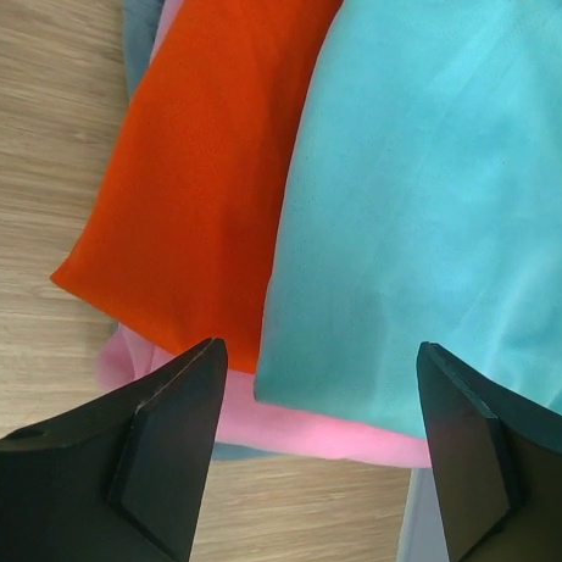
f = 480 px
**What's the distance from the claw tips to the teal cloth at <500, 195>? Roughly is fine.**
11 centimeters

